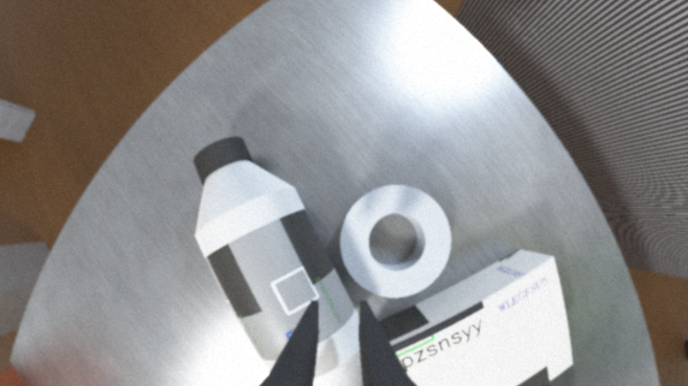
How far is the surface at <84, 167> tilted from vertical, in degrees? 90
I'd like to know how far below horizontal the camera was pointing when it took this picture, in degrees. 86
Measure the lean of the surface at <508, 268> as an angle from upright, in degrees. 0
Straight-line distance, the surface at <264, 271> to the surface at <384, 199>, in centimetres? 7.5
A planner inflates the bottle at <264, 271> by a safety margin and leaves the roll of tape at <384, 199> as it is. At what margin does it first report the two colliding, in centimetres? 0.6
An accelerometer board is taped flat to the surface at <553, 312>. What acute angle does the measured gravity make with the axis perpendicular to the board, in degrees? 0
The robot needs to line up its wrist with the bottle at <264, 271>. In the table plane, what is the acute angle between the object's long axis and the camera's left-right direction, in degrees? 64
